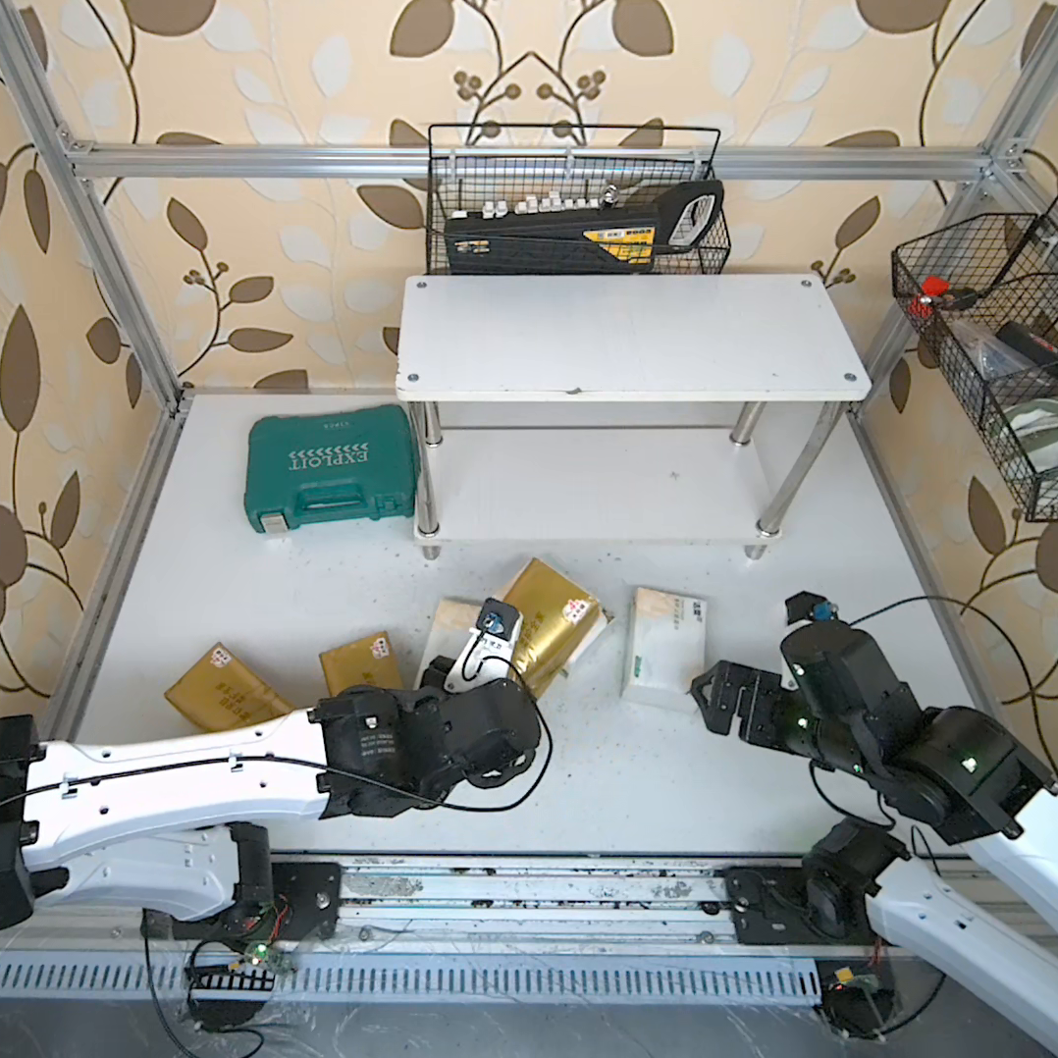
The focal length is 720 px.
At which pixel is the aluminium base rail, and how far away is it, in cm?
(570, 915), 75.3 cm
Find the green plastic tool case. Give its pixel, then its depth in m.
(343, 466), 1.069 m
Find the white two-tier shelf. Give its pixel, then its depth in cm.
(770, 347), 79.3 cm
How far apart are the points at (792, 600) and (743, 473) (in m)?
0.39
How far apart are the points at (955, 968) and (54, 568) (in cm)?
104.6
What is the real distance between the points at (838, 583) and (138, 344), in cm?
112.2
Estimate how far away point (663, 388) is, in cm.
75.6
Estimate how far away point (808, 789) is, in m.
0.63
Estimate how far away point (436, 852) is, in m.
0.80
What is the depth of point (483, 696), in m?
0.53
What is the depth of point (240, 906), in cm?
62.7
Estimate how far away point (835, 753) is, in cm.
58.3
